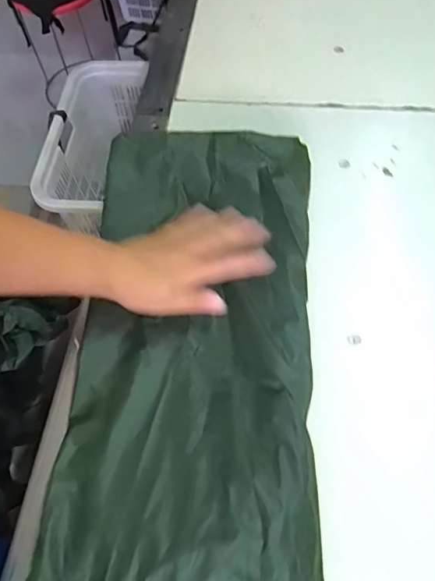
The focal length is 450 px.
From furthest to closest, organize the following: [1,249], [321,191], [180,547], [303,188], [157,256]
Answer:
1. [321,191]
2. [303,188]
3. [157,256]
4. [1,249]
5. [180,547]

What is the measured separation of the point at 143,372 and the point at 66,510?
0.126 meters

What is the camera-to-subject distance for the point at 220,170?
0.535 metres

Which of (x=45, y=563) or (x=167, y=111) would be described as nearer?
(x=45, y=563)

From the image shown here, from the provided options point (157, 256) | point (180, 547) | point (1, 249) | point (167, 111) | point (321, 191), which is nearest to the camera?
point (180, 547)

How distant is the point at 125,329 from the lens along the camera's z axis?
1.489 ft

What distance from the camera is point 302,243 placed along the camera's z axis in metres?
0.491

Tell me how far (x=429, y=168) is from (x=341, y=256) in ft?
0.526

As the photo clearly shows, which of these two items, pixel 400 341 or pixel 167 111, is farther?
pixel 167 111

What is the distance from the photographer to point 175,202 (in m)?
0.531

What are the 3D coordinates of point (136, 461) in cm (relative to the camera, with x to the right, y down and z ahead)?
(-6.6, 14.0, 37.9)

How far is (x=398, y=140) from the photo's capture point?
594mm

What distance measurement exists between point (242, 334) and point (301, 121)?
337 mm

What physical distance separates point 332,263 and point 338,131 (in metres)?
0.177

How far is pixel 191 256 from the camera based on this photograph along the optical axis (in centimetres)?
44.0

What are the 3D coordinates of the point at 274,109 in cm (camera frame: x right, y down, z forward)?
(8.2, -25.8, 63.4)

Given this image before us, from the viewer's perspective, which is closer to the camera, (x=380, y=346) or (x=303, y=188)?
(x=303, y=188)

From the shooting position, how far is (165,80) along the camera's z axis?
2.212 feet

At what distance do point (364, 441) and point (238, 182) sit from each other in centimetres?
35.3

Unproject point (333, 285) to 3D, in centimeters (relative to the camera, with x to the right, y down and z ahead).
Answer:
(15.8, -0.7, 61.6)

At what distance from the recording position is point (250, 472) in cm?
36.0

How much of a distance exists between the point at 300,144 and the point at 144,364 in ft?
1.084

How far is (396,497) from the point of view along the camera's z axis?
526mm
